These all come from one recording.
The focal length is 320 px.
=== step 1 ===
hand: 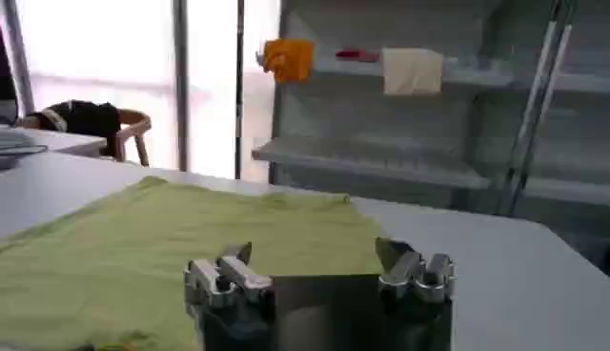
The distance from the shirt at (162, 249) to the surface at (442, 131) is 1.37 m.
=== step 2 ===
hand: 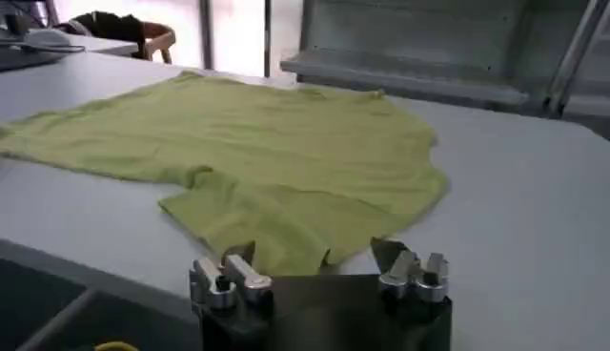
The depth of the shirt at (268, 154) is 0.38 m.
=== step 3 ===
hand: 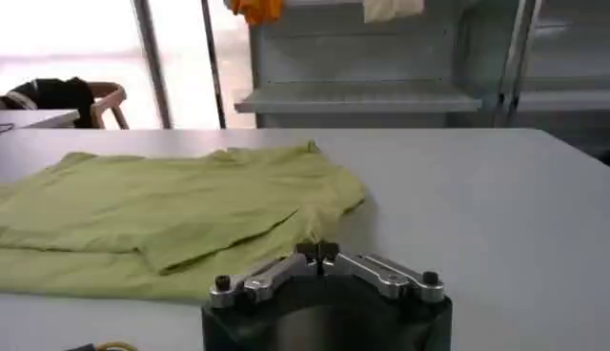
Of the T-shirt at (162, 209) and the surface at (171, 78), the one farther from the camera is the surface at (171, 78).
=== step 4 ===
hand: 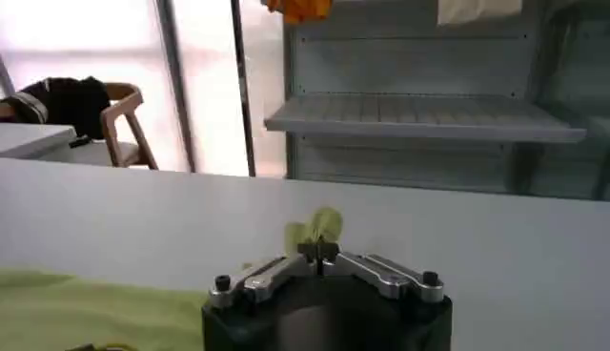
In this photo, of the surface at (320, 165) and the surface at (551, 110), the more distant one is the surface at (320, 165).
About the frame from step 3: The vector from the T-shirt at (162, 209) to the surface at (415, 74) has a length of 1.36 m.
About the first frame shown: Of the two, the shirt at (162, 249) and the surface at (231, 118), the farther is the surface at (231, 118).
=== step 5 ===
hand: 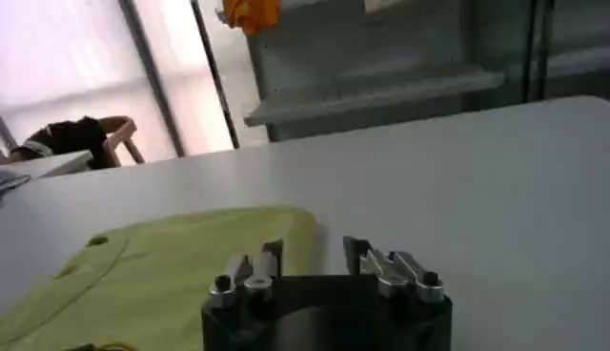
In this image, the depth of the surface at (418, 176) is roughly 0.40 m.
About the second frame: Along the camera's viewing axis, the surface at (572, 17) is 1.21 m out.
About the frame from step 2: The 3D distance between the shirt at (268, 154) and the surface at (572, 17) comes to 1.48 m.
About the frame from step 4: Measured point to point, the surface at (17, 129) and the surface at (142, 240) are 0.70 m apart.
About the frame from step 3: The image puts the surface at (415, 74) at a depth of 1.44 m.
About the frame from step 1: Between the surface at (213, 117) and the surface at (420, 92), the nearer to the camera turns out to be the surface at (420, 92).
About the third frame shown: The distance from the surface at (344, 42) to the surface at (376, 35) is 0.14 m.
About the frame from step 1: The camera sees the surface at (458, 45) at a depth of 1.38 m.
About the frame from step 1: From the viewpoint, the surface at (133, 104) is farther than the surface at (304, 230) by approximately 1.56 m.
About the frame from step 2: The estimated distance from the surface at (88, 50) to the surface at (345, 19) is 1.05 m.
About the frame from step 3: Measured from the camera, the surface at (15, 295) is 0.27 m away.
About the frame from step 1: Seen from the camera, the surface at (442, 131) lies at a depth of 1.47 m.
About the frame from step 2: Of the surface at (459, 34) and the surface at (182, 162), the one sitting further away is the surface at (459, 34).
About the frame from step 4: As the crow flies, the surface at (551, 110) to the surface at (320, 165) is 0.86 m.
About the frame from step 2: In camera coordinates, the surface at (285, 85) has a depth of 0.69 m.
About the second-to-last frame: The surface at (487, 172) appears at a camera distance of 1.27 m.
